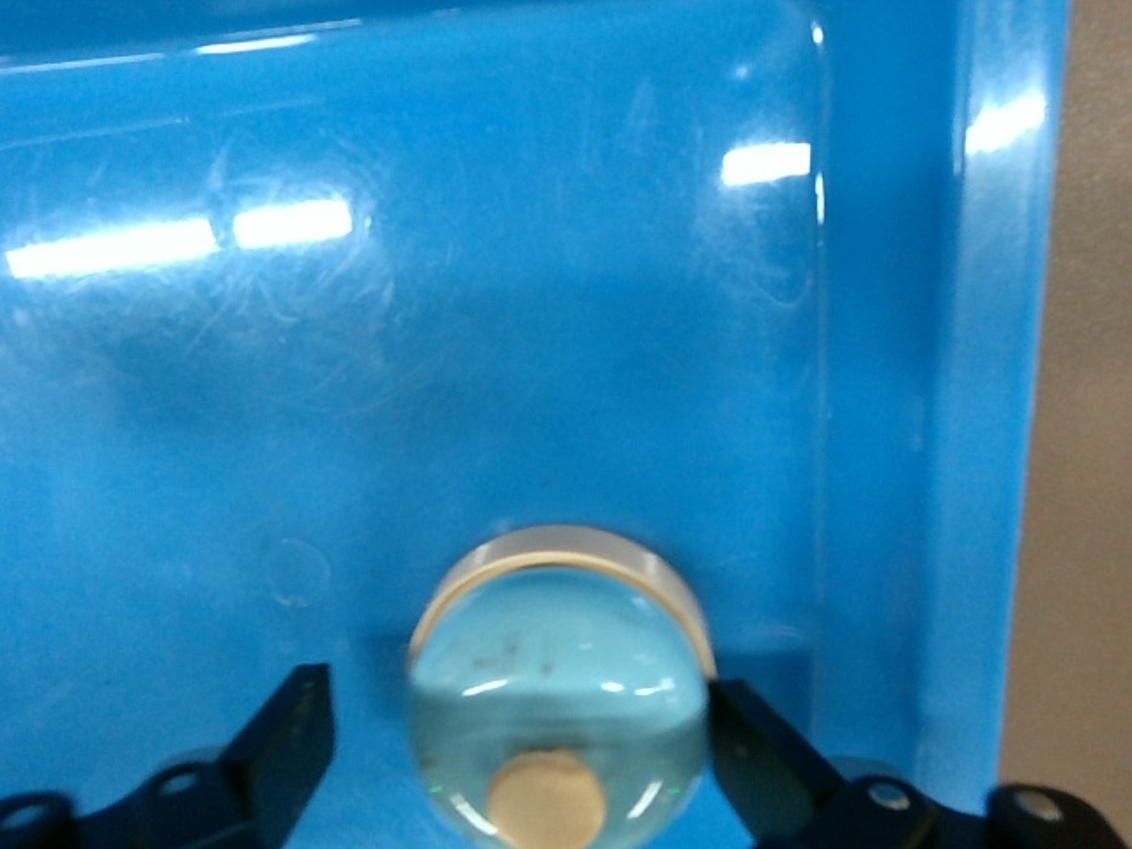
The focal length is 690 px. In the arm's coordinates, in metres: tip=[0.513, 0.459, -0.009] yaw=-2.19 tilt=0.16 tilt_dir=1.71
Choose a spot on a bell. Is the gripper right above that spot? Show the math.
Bell: pixel (559, 701)
Going straight down, the gripper lands at: (525, 676)
Gap right in the image ≈ 0.014 m
Gap up in the image ≈ 0.023 m (as if seen from straight overhead; perspective puts the point's pixel below the landing spot)
Image right, in the arm's axes = (cos(yaw), sin(yaw)) = (cos(-2.19), sin(-2.19)) = (-0.580, -0.814)
Image up, in the arm's axes = (-sin(yaw), cos(yaw)) = (0.814, -0.580)
Move = gap right · image right + gap up · image up = 0.014 · (-0.580, -0.814) + 0.023 · (0.814, -0.580) = (0.011, -0.025) m
Goal = tip + move = (0.513, 0.459) + (0.011, -0.025) = (0.524, 0.434) m
Length of the move = √(0.011² + (-0.025)²) = 0.027 m
Lined up (within 0.02 m)? 0.027 ≥ 0.02, so no
